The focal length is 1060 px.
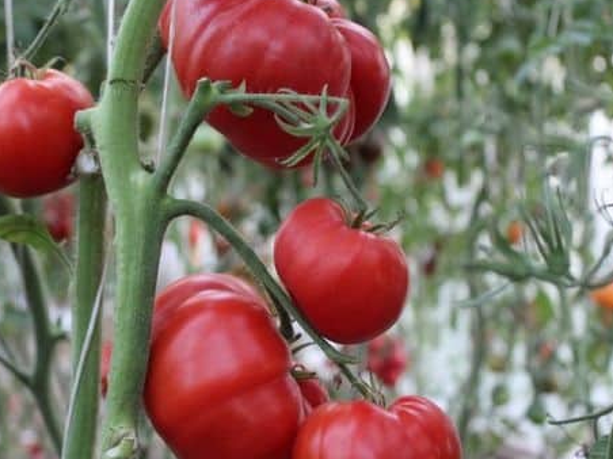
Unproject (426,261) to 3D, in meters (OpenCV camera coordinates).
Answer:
(0.24, 0.07, 2.13)

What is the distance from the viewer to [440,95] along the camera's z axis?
2.18m

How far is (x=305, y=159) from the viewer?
0.49m

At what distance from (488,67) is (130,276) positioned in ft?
3.78

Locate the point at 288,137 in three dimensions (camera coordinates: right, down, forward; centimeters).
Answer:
(-1, -4, 46)

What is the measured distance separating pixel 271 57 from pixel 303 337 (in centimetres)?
14

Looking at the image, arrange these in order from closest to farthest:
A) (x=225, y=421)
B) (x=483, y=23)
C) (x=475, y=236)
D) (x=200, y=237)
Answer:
(x=225, y=421) → (x=475, y=236) → (x=483, y=23) → (x=200, y=237)

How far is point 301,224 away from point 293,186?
114cm

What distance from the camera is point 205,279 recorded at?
50 cm

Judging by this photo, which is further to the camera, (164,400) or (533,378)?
(533,378)

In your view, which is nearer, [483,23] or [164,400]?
[164,400]

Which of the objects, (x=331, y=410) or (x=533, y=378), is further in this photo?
(x=533, y=378)

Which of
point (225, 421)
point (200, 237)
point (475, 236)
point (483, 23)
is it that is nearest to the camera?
point (225, 421)

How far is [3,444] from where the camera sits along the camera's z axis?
1.34 m

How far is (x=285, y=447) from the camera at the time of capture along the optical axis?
18.3 inches

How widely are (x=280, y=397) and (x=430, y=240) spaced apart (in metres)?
1.71

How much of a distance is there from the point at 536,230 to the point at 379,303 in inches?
3.0

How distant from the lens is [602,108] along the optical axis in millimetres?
1115

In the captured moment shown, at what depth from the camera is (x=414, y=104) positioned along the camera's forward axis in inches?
84.3

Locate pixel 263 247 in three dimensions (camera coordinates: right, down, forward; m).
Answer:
(-0.07, 0.03, 1.62)

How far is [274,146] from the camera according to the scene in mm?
468

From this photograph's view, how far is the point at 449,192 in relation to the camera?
8.56ft

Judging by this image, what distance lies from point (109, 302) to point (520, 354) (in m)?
2.03
